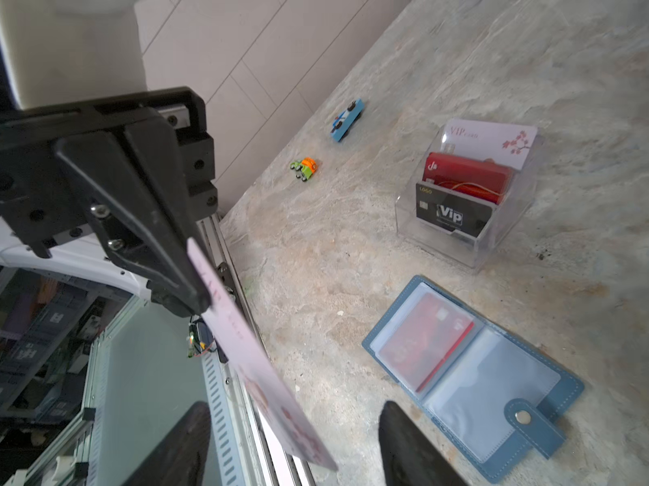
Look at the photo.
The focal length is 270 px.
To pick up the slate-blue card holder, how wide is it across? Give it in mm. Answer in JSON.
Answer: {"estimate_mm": 105}
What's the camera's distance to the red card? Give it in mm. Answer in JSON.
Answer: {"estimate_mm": 288}
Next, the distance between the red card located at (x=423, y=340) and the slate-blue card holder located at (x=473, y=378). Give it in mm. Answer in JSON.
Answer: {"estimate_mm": 52}
